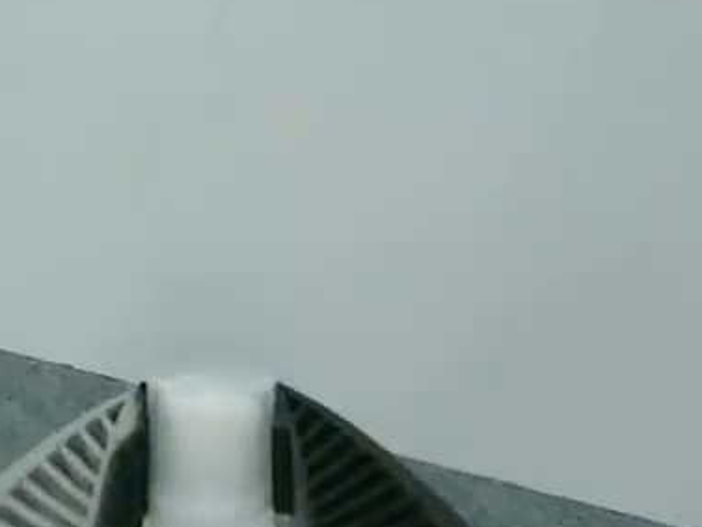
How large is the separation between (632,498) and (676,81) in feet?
1.055

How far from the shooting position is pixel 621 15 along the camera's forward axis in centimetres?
44.9

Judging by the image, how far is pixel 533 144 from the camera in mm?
481

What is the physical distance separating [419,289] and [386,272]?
0.083ft

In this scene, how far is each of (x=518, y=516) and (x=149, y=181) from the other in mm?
335

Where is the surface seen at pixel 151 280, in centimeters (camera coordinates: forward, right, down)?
(49.8, -12.0, 1.0)

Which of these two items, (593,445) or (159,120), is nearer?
(159,120)

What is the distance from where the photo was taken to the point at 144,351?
52.5 cm

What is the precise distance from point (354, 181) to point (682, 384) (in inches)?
10.82

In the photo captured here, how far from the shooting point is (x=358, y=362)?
1.805 feet

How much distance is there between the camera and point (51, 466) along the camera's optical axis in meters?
0.102

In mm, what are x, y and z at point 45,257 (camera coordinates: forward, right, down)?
(481, -180, -3)

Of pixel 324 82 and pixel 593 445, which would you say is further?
pixel 593 445

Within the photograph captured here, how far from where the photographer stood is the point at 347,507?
4.01 inches

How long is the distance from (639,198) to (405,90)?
157mm

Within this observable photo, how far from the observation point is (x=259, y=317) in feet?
1.714

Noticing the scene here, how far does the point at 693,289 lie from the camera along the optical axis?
0.548m

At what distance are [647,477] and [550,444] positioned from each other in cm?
8.4

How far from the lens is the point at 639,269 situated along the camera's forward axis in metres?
0.535

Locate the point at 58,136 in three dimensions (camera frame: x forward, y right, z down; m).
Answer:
(0.444, -0.158, -0.069)
